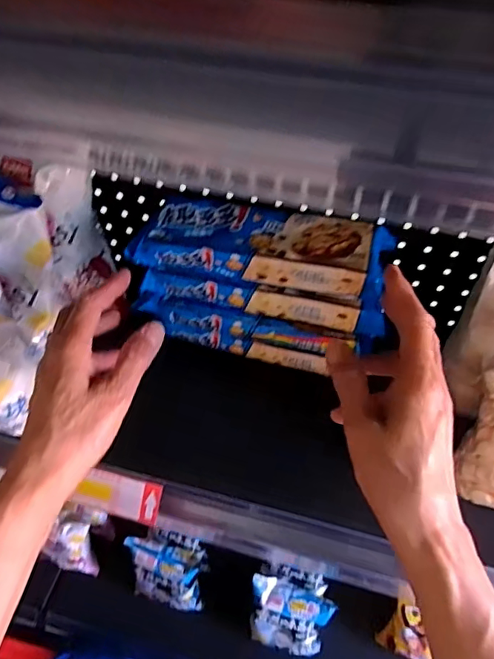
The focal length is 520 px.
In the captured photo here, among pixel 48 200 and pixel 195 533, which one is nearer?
pixel 48 200

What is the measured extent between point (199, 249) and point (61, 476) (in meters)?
0.225

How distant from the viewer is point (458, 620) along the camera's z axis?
28.1 centimetres

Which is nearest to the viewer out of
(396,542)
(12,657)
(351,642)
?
(396,542)

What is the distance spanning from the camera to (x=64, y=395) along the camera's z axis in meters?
0.325

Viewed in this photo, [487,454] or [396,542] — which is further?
[487,454]

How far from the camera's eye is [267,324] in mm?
497

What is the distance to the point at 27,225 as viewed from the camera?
0.443 m

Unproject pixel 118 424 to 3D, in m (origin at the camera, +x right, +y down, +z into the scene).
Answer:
(-0.084, 0.062, 0.341)

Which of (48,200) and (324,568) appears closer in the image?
(48,200)

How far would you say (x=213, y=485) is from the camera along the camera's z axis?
924 millimetres

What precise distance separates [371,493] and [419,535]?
0.033 meters

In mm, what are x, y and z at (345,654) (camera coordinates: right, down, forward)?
(203, 672, 1075)

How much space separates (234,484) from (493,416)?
0.603 meters

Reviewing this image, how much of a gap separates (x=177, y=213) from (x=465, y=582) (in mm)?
368

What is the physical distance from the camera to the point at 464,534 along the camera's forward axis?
1.009 ft

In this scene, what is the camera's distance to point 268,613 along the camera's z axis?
829 mm

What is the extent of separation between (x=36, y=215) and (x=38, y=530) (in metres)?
0.255

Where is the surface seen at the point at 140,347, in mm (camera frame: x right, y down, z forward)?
(-74, 13, 361)

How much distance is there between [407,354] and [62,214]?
350 mm

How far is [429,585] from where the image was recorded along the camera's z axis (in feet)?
0.950

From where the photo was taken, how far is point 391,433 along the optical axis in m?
0.307

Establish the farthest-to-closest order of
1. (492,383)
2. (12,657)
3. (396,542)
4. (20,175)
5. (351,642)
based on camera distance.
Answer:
1. (351,642)
2. (12,657)
3. (20,175)
4. (492,383)
5. (396,542)
